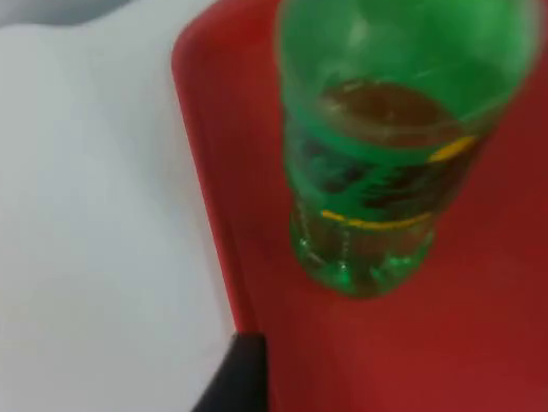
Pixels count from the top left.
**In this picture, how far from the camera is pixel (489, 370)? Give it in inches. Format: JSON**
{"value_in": 11.5}

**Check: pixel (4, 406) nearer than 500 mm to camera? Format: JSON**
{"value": true}

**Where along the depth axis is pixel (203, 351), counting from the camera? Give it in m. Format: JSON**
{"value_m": 0.302}

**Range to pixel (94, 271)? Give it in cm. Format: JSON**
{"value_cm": 32.0}

